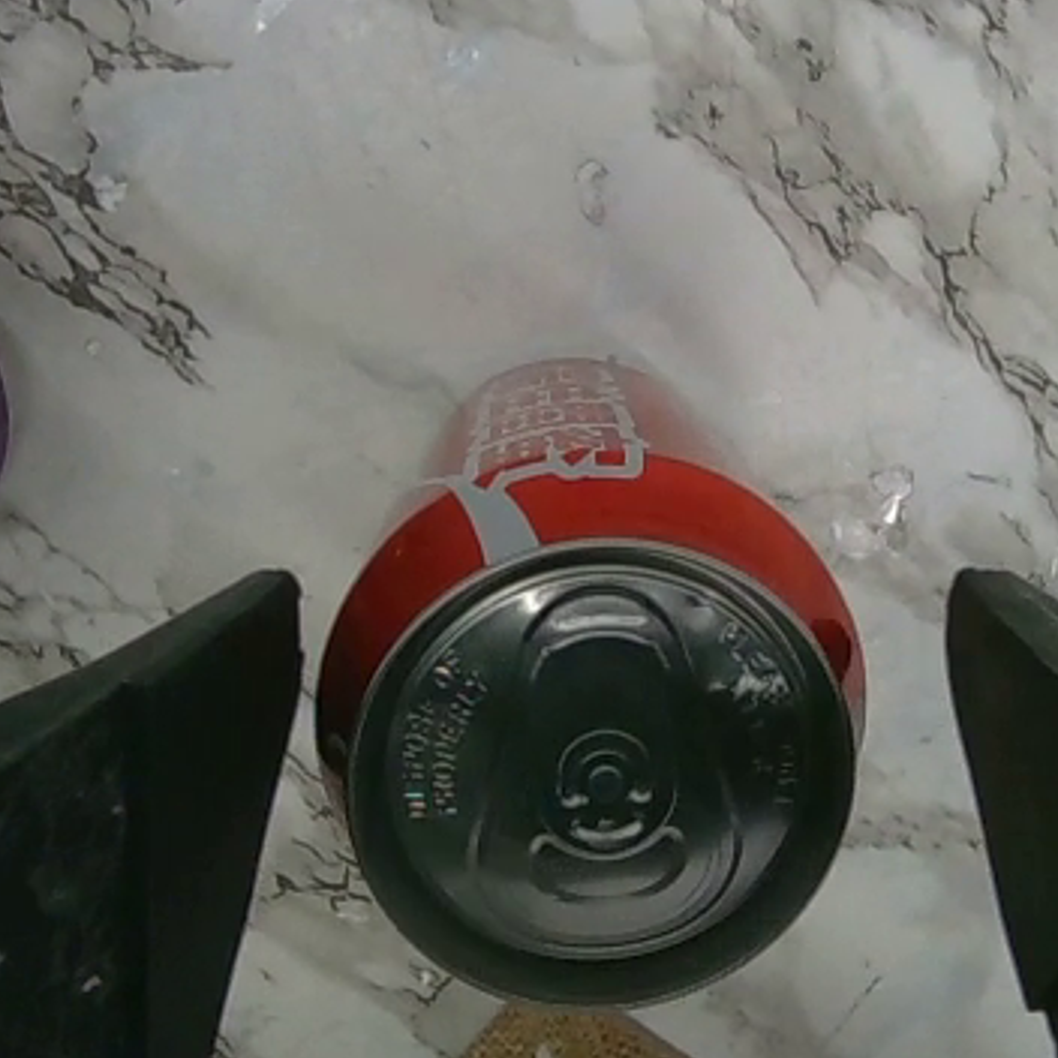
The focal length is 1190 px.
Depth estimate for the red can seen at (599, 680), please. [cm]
12.2 cm
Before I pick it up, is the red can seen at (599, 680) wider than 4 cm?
Yes
